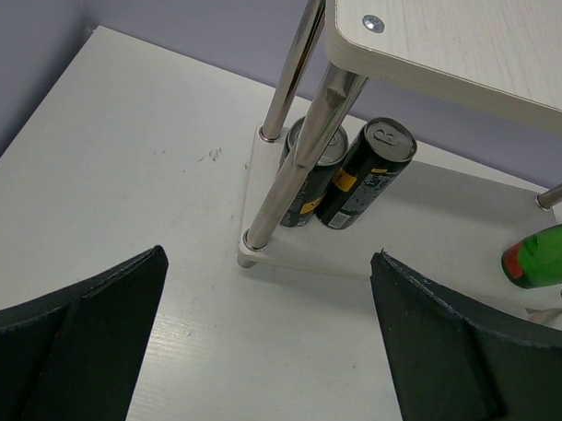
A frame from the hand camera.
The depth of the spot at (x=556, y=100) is 19.5 cm.
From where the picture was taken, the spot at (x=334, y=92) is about 21.1 cm away.
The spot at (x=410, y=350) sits 10.3 cm from the camera.
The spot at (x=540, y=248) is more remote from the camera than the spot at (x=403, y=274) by 33.7 cm.
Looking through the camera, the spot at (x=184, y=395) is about 38.5 cm away.
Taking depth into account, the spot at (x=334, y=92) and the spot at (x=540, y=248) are 39.9 cm apart.
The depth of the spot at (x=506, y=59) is 20.0 cm.
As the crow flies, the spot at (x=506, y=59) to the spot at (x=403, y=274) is 16.1 cm.
